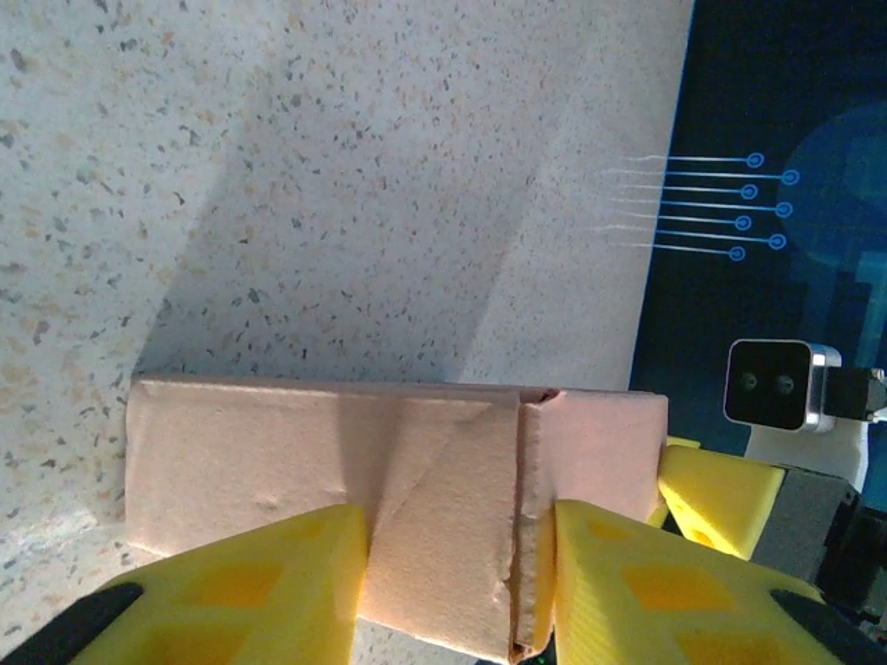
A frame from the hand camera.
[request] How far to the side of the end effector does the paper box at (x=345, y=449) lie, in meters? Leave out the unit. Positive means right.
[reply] -0.019
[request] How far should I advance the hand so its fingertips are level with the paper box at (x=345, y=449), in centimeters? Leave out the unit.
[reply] 1.1
